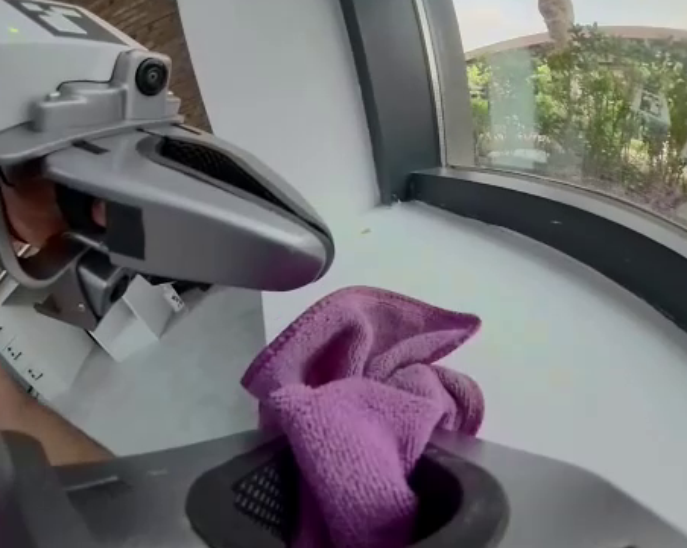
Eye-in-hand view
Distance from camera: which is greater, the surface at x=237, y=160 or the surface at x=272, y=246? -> the surface at x=237, y=160
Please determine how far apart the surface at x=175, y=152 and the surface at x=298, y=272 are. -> about 8.1 cm
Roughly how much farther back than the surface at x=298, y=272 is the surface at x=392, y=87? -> about 23.5 cm
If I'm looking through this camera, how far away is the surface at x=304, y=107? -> about 33.5 cm
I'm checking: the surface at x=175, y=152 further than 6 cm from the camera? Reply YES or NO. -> YES
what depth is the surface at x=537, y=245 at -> about 20.0 cm
